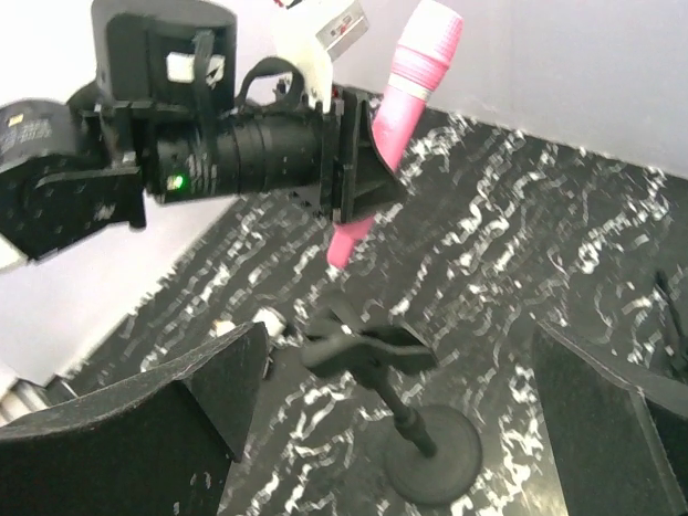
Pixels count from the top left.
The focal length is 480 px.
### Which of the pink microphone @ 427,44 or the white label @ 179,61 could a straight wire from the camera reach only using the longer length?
the pink microphone

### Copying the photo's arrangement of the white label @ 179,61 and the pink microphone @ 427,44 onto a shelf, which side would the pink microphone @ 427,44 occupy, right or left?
right

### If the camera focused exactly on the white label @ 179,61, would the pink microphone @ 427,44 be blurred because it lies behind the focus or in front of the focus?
behind the focus

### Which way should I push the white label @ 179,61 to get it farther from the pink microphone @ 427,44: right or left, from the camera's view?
left

